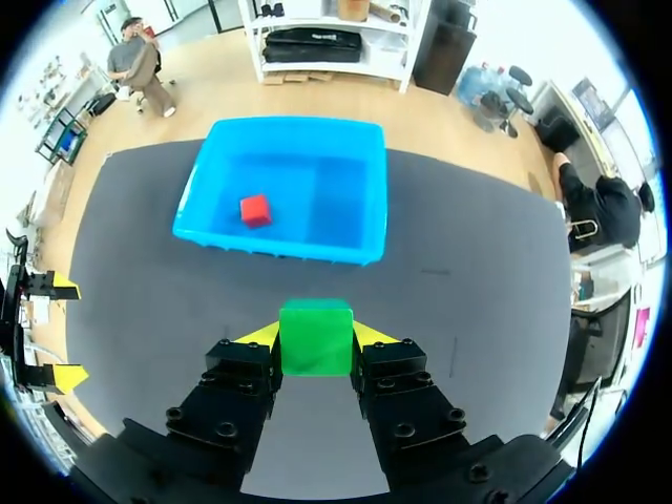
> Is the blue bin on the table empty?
No, it isn't.
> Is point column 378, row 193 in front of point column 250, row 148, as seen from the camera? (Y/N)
Y
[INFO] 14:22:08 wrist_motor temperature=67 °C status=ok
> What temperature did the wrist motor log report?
67 °C
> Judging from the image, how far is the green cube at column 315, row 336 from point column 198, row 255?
9.7 inches
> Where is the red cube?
The red cube is in the blue bin on the table.
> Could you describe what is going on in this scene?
A black robotic gripper with yellow-tipped fingers is holding a green cube over a dark grey table, where a blue plastic bin contains a red cube. A second gripper is partly visible at the left edge. Around the table is a bright workspace with a wooden-looking floor, shelves and a couple of people sitting down.
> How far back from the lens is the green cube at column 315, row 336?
3.6 inches
